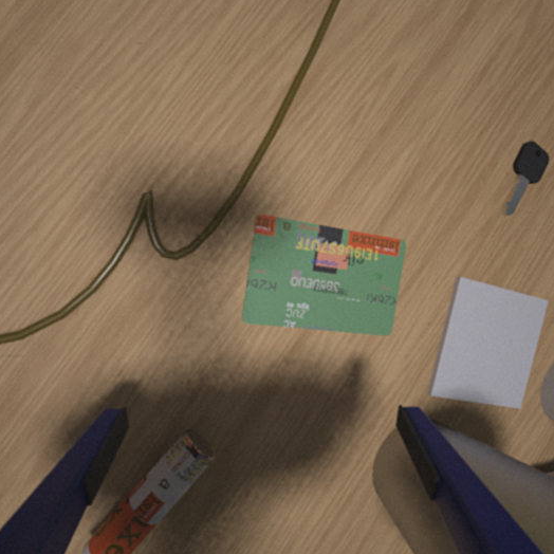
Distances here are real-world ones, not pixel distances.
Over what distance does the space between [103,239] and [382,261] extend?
0.139 metres

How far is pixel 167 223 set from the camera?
6.61 inches

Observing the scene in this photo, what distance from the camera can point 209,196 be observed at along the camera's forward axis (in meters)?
0.172

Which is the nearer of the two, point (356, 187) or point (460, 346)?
point (356, 187)

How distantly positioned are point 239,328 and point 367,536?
14.9 centimetres

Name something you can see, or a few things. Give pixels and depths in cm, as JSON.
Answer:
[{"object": "key", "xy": [525, 172], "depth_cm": 22.0}, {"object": "tile", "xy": [486, 345], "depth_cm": 22.4}, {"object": "cup", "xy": [502, 476], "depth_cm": 15.4}, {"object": "card", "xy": [321, 277], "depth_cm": 19.1}, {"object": "battery", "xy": [148, 503], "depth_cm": 16.0}]

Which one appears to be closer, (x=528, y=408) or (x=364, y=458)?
(x=364, y=458)

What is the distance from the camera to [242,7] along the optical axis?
16.8 cm

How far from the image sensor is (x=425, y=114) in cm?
20.1

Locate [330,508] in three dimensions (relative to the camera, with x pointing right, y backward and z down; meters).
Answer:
(0.030, -0.207, 0.129)

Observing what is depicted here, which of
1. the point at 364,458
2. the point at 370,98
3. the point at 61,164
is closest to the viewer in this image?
the point at 61,164

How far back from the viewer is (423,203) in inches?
8.09

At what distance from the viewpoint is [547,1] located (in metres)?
0.216

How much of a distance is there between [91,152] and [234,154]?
0.201 ft

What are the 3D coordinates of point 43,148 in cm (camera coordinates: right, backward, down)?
(-9.6, -15.1, -5.3)

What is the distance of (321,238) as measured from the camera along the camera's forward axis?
18.9 centimetres

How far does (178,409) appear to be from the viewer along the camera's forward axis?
0.582 feet

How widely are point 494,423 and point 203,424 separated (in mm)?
184
